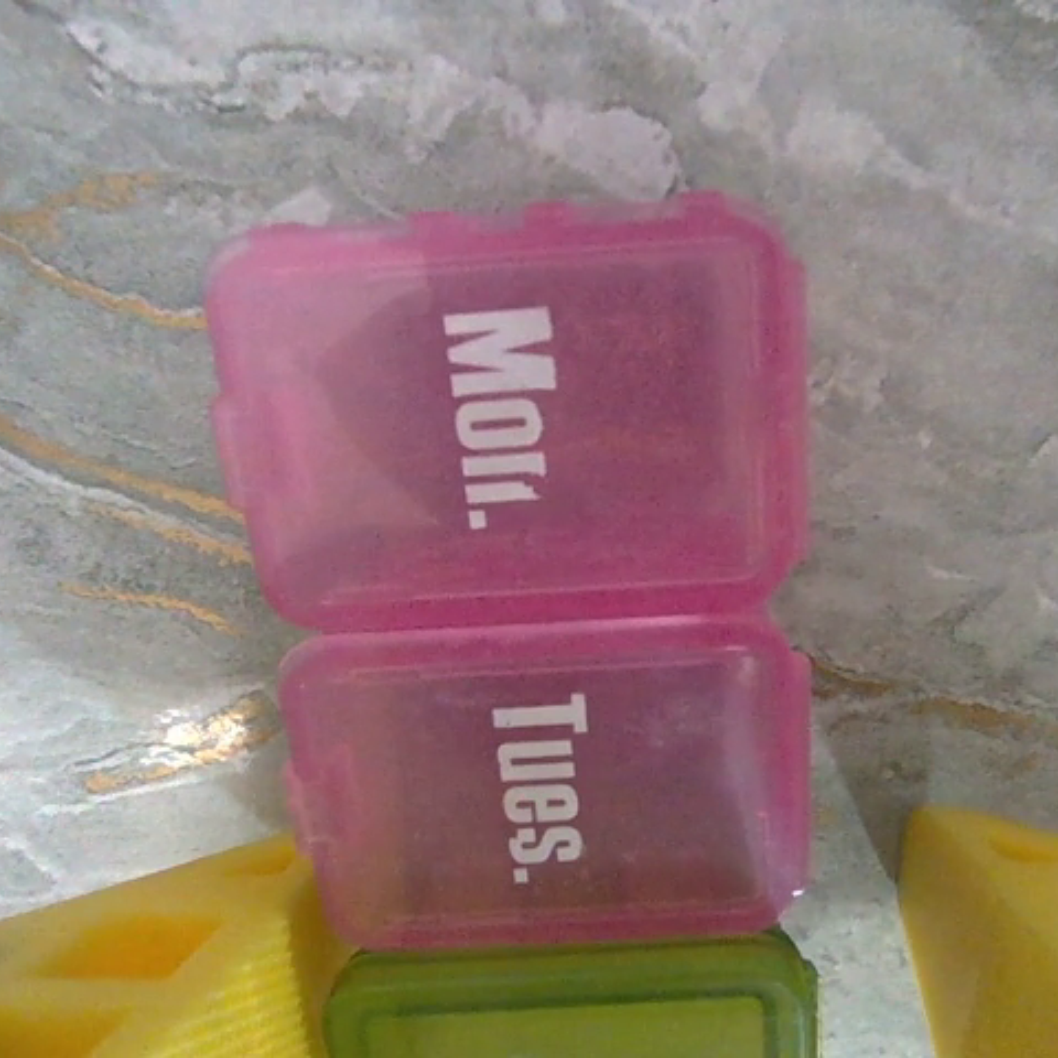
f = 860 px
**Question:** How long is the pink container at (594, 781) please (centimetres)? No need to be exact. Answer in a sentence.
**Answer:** I make the pink container at (594, 781) about 4 cm.

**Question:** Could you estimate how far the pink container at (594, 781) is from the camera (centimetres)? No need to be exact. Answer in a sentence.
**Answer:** It's about 7 cm away.

